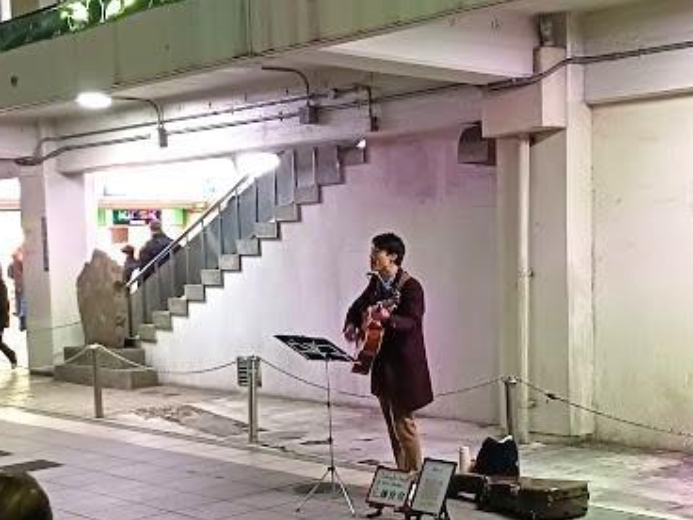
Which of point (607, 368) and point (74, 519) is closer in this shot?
point (74, 519)

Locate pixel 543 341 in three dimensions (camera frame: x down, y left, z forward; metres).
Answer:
(0.73, -1.74, 11.01)

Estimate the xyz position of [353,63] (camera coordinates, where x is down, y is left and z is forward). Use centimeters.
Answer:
(-159, -5, 1020)

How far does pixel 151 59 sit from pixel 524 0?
432 cm

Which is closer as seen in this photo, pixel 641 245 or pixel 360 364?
pixel 360 364

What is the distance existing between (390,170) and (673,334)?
3.86m

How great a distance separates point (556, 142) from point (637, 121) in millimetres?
690

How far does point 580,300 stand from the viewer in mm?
10867

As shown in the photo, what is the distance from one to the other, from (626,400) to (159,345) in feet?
24.5

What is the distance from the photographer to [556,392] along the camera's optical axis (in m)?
10.9

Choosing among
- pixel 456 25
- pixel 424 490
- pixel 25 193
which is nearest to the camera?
pixel 424 490

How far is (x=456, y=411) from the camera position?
12.4 meters

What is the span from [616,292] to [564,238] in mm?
659

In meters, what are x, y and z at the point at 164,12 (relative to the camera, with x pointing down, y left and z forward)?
(-2.26, 1.66, 11.46)

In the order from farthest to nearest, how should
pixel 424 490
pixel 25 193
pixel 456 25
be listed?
pixel 25 193 → pixel 456 25 → pixel 424 490

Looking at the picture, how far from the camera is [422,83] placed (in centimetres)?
1220

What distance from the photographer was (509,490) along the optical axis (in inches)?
325

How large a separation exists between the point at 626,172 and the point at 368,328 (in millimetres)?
3151

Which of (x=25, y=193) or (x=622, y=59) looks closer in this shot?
(x=622, y=59)

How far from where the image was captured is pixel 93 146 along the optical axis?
54.6ft

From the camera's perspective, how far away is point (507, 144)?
36.4ft

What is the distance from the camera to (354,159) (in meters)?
13.5

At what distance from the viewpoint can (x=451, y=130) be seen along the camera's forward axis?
12.4 meters
